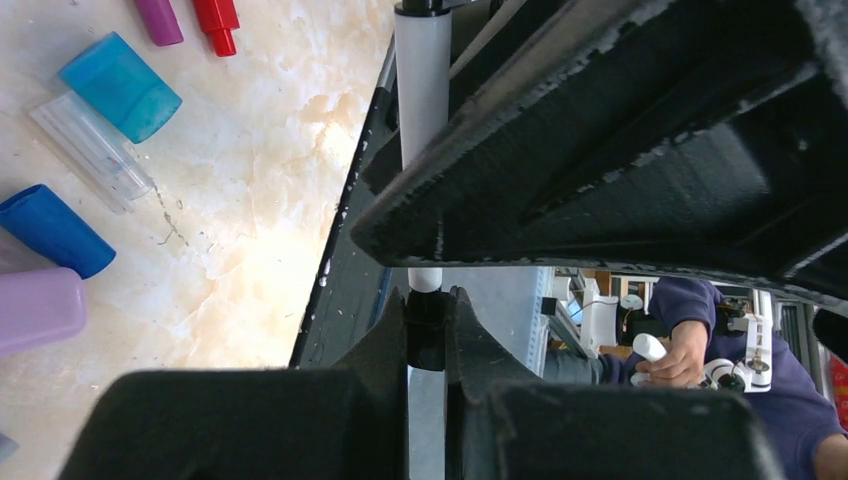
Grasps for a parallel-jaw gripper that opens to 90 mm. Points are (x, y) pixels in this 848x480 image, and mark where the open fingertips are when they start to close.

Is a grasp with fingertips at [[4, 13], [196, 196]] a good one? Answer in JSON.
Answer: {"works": true}

